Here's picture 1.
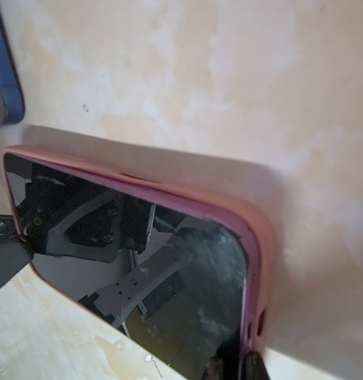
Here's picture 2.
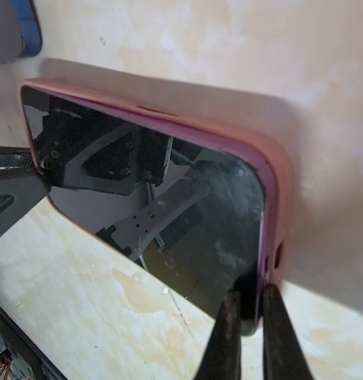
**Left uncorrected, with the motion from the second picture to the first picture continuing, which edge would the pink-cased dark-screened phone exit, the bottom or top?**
Bottom.

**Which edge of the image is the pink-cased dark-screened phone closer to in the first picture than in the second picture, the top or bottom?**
Bottom.

